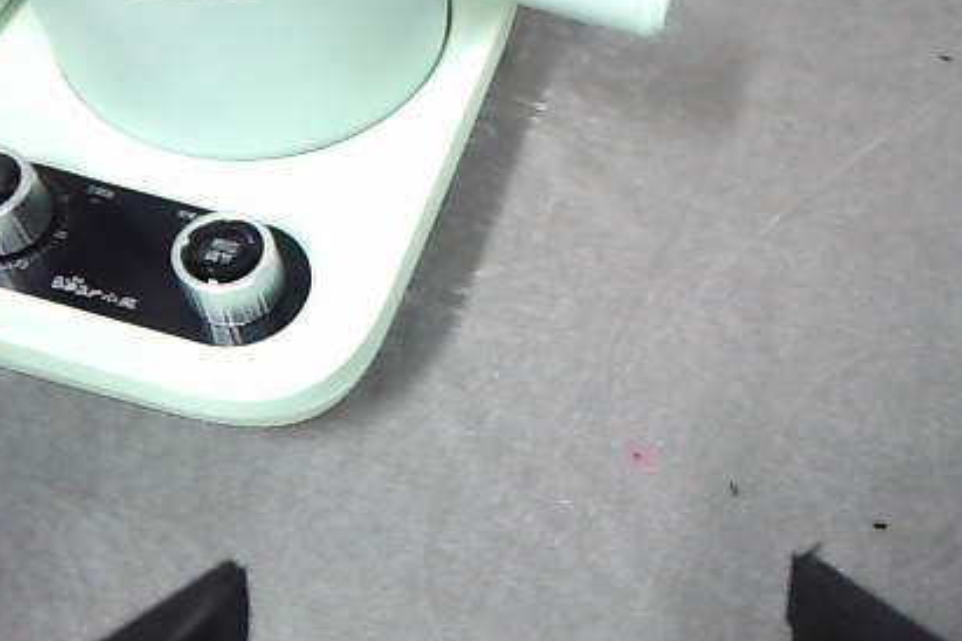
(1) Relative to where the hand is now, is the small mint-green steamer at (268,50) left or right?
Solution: left
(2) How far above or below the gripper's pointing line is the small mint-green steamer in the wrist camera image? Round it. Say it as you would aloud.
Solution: up by four centimetres
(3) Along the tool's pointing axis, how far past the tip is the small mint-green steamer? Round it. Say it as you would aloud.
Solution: twenty-five centimetres
